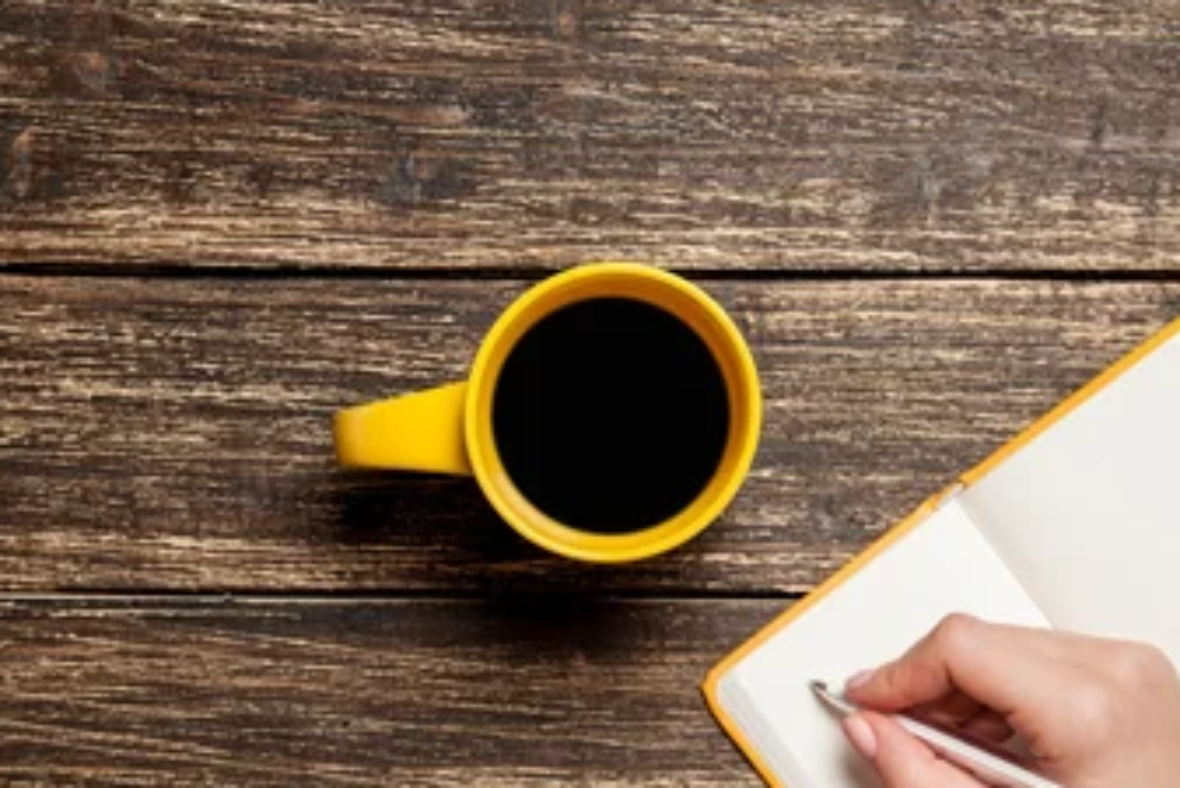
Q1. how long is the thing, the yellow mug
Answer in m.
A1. Based on the photo, the length of the yellow mug is estimated at 0.116 m.

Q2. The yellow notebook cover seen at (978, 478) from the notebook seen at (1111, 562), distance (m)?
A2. A straight line from the yellow notebook cover seen at (978, 478) to the notebook seen at (1111, 562) would be 0.046 m long.

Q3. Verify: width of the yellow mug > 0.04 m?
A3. yep

